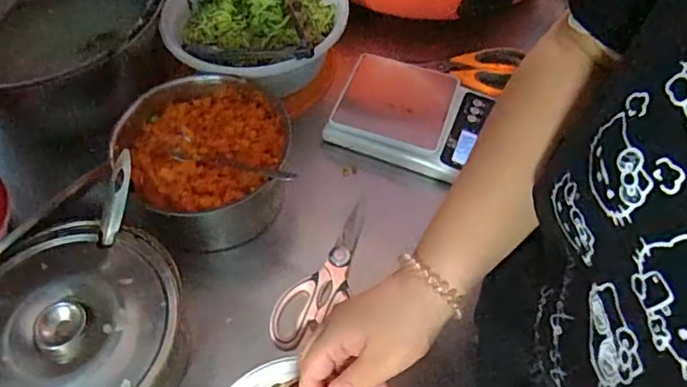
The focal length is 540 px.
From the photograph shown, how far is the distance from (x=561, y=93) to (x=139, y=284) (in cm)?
39.1

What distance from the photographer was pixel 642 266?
0.236 metres

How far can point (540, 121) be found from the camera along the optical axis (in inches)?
16.00

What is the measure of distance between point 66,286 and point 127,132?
200 millimetres

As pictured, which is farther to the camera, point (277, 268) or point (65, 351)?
point (277, 268)

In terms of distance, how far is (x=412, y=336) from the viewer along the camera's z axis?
0.392m

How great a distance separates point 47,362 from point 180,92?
33.5 centimetres

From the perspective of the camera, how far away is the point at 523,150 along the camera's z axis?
0.406 meters

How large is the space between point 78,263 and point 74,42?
358mm

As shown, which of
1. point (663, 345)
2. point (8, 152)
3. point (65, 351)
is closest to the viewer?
point (663, 345)

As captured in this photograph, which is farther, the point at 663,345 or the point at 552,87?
the point at 552,87

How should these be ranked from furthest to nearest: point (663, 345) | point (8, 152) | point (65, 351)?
point (8, 152), point (65, 351), point (663, 345)

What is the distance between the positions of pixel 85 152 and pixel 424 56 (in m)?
0.521

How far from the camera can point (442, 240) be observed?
0.401 meters

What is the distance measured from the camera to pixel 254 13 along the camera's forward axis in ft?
2.492

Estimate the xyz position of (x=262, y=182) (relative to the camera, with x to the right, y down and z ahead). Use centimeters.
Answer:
(-8.7, -1.2, 56.9)

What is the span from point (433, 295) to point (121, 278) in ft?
0.936

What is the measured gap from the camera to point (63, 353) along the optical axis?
0.447 metres

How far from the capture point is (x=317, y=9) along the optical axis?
0.763 m

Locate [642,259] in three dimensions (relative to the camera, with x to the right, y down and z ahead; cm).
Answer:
(12.6, 2.7, 23.5)

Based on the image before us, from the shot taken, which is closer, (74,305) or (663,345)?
(663,345)

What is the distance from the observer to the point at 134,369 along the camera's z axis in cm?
44.5

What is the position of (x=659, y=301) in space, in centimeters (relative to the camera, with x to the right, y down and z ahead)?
(12.9, 4.4, 22.9)
